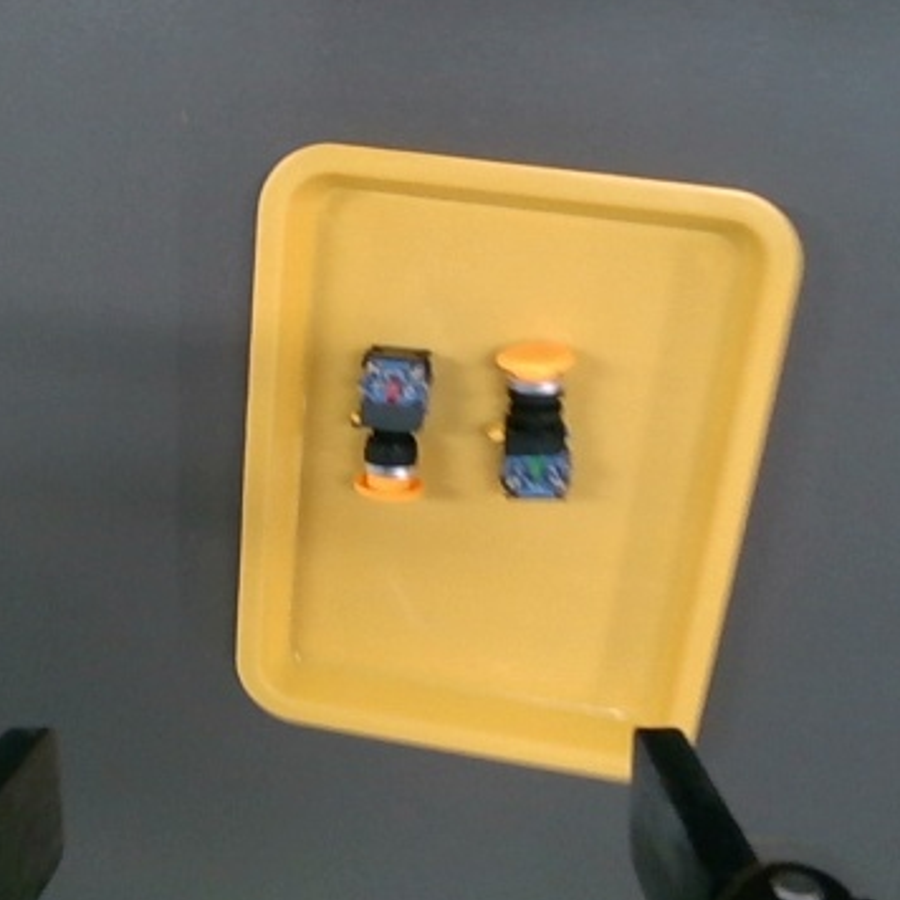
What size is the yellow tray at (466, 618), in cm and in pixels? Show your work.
True size: about 26.4 cm
Edge pixels: (250, 431), (749, 494)
Apparent size = sqrt((749 - 250)^2 + (494 - 431)^2) = 503 px
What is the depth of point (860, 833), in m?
0.579
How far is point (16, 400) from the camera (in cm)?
58.2
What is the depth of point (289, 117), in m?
0.510
